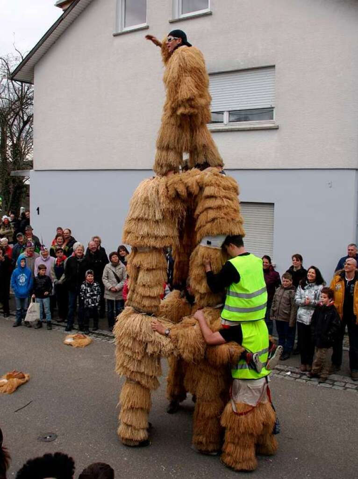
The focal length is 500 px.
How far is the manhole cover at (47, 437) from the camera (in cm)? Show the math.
Edges: (37, 438), (57, 435)
True size ~ 20.3 cm
Apparent size = sqrt((57 - 37)**2 + (438 - 435)**2) = 20 px
Distance from the camera = focal length * true size / apparent size = 500 * 20.3 / 20 = 507.5 cm
